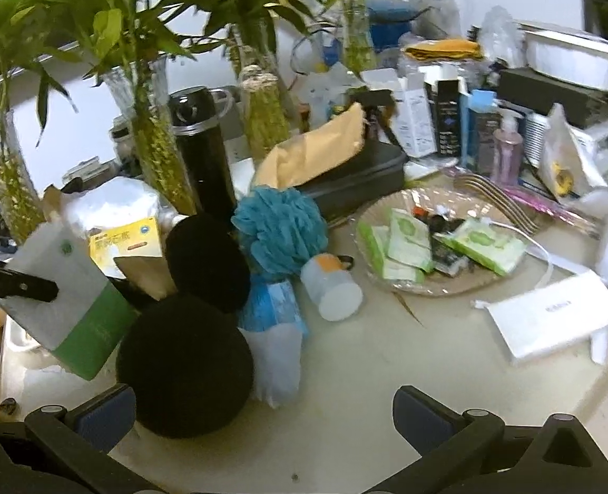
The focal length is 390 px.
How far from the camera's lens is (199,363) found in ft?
1.017

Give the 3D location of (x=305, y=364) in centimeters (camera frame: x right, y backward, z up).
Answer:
(0.2, -39.6, -12.1)

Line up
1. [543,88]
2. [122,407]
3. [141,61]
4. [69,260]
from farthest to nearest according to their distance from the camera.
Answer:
1. [543,88]
2. [141,61]
3. [69,260]
4. [122,407]

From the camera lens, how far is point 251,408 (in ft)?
1.176

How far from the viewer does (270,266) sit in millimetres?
466

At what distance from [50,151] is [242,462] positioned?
104.3 centimetres

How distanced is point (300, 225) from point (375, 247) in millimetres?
102

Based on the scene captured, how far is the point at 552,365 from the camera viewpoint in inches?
13.68

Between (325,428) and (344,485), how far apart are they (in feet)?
0.197

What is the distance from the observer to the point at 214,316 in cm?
32.6

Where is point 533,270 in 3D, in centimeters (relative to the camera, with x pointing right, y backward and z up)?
(30.0, -45.2, -2.2)

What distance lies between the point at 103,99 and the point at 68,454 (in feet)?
3.788

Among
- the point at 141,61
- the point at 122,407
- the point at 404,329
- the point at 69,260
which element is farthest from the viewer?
the point at 141,61

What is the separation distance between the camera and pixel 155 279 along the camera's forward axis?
0.376 meters

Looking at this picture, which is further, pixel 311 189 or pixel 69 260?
pixel 311 189

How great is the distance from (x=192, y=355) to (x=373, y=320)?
21.3 cm

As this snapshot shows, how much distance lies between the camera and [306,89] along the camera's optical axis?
0.839m

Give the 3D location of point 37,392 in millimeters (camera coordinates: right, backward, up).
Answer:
(-331, -386, -175)

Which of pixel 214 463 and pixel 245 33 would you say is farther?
pixel 245 33

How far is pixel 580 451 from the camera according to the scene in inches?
2.53

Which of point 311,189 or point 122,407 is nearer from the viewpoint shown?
point 122,407

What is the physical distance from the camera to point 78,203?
0.605 metres

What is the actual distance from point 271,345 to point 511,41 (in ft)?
3.014
